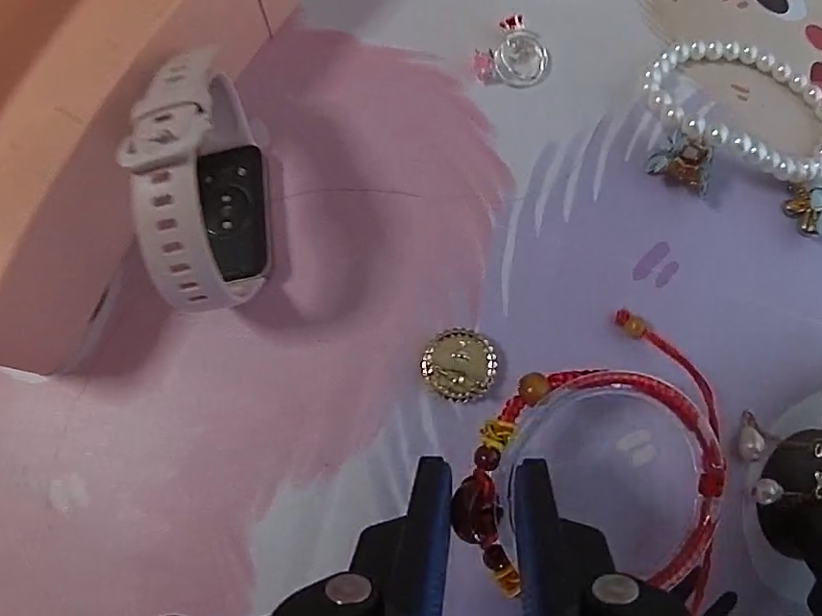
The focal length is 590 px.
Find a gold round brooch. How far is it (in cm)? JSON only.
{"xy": [457, 366], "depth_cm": 15.9}
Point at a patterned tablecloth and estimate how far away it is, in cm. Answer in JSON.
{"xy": [115, 506], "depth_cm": 14.3}
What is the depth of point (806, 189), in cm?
17.7
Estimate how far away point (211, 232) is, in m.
0.156
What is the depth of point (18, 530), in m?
0.137
